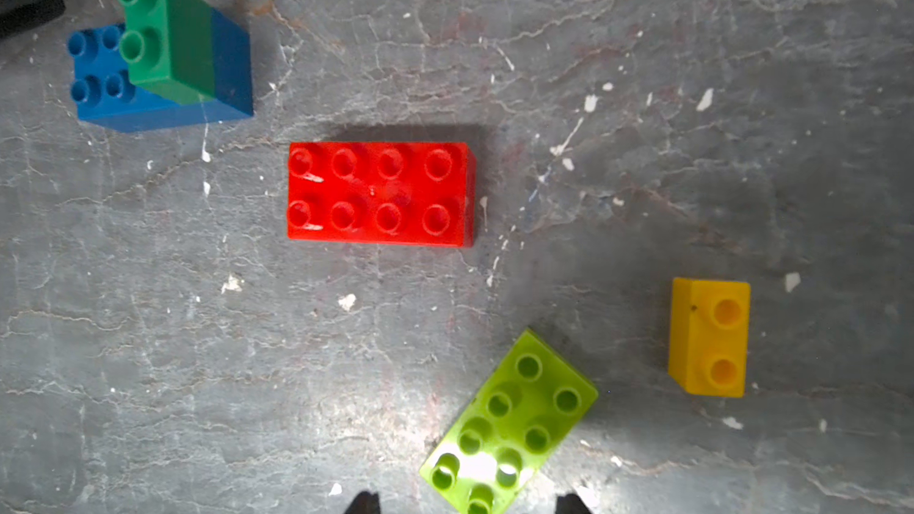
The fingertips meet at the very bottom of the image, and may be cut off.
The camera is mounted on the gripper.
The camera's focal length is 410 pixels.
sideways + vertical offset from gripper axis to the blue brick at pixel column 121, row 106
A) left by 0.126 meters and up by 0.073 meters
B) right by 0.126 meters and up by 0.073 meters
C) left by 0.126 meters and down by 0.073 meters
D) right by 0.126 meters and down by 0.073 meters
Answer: A
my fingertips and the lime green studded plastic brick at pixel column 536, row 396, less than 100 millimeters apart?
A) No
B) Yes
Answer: B
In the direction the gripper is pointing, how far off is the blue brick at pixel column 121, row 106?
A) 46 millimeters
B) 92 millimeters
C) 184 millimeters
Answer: B
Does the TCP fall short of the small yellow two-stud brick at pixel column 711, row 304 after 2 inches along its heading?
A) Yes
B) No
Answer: B
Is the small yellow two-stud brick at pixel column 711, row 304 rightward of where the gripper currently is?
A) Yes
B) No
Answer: A
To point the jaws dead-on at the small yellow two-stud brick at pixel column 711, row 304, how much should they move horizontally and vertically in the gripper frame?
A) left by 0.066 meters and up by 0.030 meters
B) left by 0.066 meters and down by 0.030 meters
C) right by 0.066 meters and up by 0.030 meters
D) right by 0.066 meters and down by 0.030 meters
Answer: C
